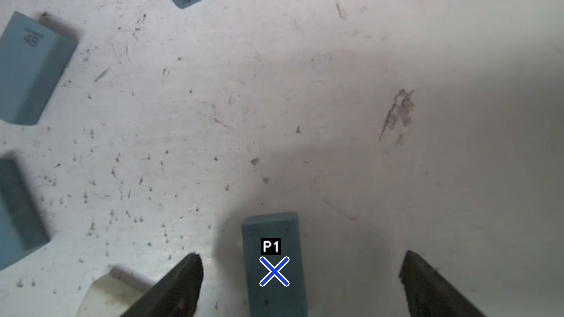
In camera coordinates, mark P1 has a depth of 3.8 inches.
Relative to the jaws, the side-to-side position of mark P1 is 0.5 inches left.
